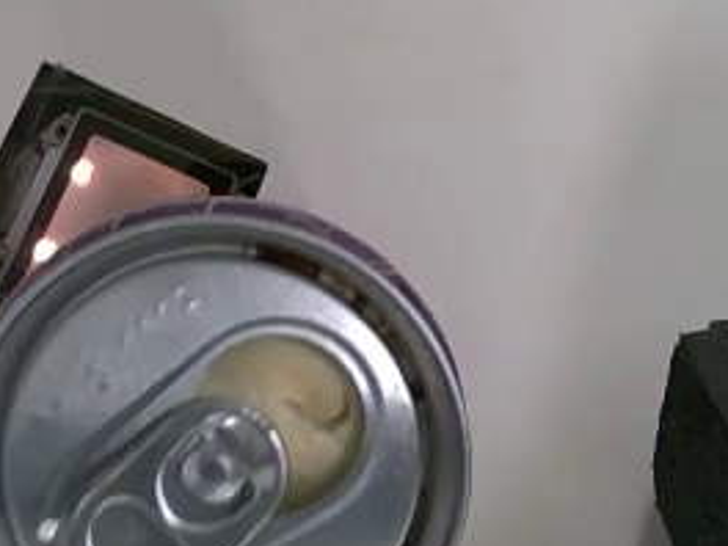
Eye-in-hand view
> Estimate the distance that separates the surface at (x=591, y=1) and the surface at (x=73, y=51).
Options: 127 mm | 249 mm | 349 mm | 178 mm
127 mm
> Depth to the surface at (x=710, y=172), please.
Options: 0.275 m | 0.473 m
0.275 m
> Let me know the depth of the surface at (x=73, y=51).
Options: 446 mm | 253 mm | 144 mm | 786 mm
253 mm
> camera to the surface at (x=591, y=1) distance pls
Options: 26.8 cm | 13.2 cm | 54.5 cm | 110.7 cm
26.8 cm
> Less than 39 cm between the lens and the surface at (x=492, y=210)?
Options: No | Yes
Yes
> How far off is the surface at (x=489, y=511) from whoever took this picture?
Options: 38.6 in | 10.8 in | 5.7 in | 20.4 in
10.8 in
